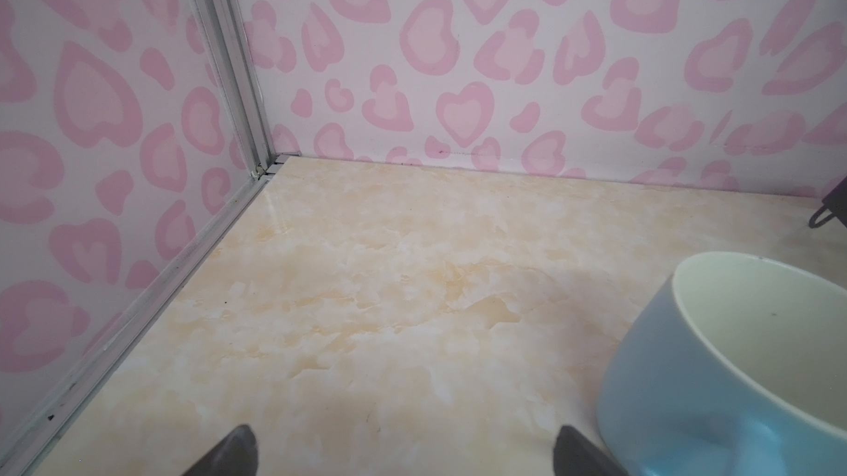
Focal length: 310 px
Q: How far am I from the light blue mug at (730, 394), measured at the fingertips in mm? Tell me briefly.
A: 117 mm in a straight line.
